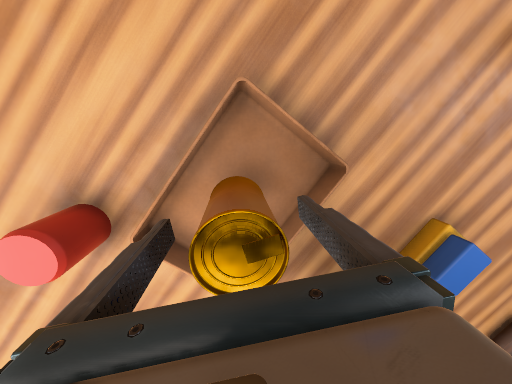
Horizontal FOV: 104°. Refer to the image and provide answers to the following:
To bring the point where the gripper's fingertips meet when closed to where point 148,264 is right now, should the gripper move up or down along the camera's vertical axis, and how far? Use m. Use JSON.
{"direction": "down", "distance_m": 0.026}

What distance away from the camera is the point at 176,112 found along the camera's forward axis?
0.244 m

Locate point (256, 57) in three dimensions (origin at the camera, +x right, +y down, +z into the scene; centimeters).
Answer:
(0.1, -15.8, 23.7)

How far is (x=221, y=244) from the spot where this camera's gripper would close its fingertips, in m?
0.082

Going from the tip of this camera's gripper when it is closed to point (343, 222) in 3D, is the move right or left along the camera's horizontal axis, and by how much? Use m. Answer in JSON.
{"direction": "right", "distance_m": 0.079}

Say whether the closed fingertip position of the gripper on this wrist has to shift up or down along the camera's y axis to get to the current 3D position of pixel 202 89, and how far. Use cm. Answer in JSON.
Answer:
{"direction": "up", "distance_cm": 14.8}

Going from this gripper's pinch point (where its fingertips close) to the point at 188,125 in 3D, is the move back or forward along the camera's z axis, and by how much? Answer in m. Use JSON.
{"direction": "forward", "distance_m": 0.043}

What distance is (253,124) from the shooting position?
253 mm

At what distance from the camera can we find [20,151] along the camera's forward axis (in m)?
0.237

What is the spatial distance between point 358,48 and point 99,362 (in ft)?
1.108

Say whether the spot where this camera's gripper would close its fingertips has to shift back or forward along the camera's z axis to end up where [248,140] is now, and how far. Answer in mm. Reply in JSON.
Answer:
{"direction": "forward", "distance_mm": 51}

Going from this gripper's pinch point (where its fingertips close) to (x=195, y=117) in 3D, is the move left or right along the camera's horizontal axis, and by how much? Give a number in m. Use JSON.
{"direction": "left", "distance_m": 0.054}

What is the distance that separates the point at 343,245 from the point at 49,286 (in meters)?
0.392

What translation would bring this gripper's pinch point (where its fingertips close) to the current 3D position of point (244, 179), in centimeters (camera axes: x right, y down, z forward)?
(0.8, -3.9, 0.5)

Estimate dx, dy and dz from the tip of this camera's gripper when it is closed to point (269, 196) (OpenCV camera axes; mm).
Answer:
(38, -20, 73)

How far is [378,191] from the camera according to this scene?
29.9 centimetres

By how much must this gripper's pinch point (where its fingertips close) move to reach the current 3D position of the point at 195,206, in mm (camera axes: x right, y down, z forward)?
(-62, -7, 66)

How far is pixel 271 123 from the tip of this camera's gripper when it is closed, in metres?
0.129

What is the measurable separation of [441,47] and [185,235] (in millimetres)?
414

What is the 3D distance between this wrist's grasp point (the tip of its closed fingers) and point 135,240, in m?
0.125
